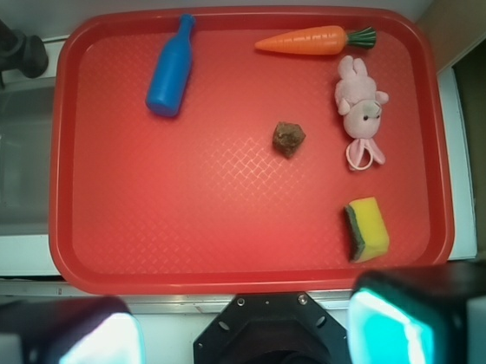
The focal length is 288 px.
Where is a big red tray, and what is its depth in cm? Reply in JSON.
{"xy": [245, 252], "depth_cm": 28.9}
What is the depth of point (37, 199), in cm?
29.1
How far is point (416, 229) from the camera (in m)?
0.296
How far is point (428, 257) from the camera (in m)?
0.288
